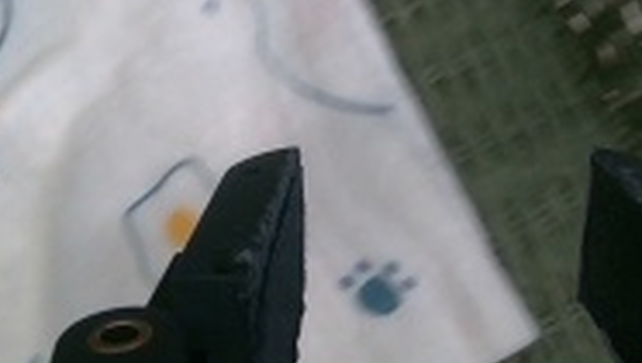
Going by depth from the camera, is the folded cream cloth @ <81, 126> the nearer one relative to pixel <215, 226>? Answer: no
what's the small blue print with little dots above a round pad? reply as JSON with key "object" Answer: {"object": "paw print"}
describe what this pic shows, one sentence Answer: Two black gripper jaws are seen over a white cloth-like sheet with blue and yellow printed designs, lying on a green woven-looking surface.
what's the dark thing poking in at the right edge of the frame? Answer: a black gripper jaw
